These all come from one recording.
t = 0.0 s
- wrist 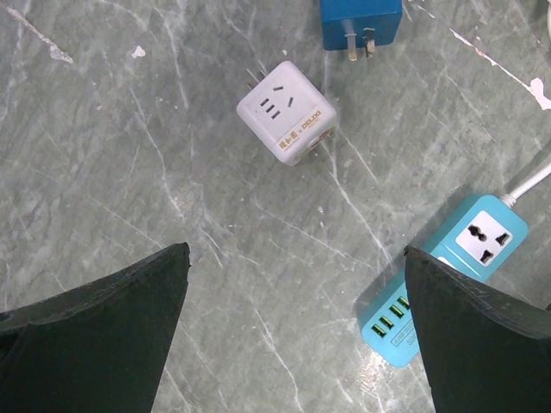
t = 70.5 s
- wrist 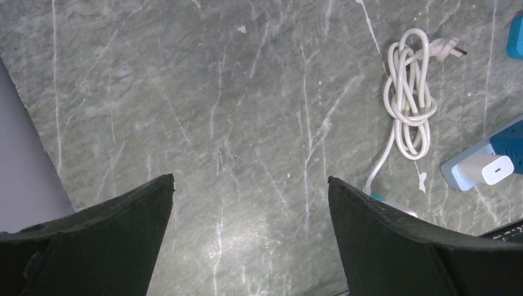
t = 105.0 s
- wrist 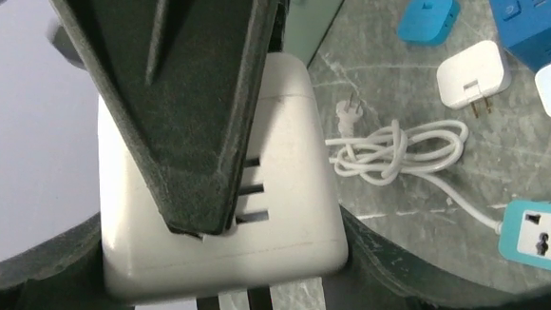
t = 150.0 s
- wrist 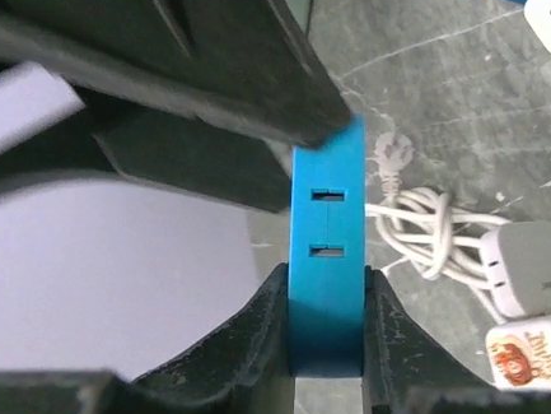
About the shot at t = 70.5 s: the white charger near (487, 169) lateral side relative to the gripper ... Right
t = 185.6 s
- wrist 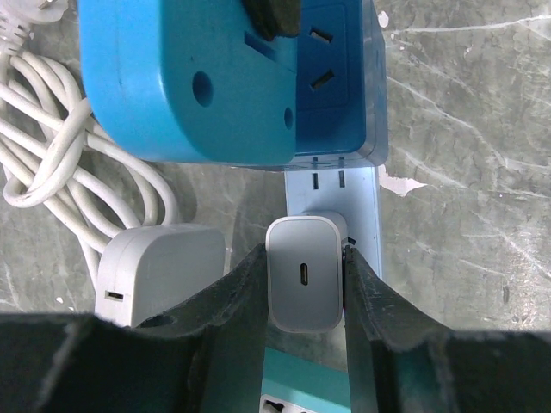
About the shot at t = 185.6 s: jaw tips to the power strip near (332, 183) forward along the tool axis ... 3.9 cm
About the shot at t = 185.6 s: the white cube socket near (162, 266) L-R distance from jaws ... Left by 5.8 cm
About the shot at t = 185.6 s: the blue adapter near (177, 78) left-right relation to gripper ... Left
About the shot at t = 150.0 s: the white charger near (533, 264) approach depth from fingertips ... 10.4 cm
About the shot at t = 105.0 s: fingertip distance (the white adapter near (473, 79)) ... 35.3 cm
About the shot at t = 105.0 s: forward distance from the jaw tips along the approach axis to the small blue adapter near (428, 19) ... 34.0 cm
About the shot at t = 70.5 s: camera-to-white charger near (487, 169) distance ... 34.9 cm
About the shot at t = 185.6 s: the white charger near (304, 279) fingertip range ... 1.9 cm
